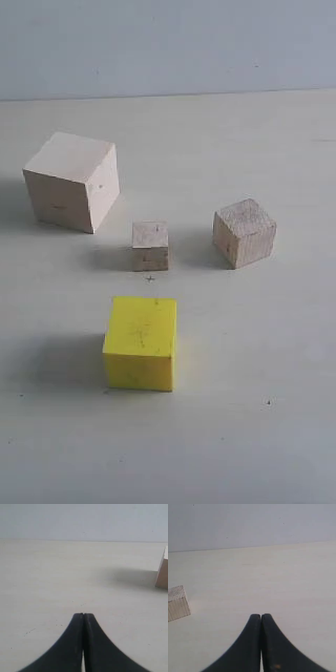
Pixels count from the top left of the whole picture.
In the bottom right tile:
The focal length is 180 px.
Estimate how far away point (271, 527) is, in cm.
66.4
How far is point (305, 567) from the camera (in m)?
0.54
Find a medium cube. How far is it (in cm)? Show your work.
Pixel: (175, 602)
Edge pixels: (169, 588), (178, 618)
Size in pixels = sqrt((178 - 169)**2 + (618 - 588)**2) = 31 px
Physical size ~ 6.9 cm
Distance from the camera = focal length * physical size / size in pixels = 180 * 6.9 / 31 = 40.1 cm
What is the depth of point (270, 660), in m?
0.07
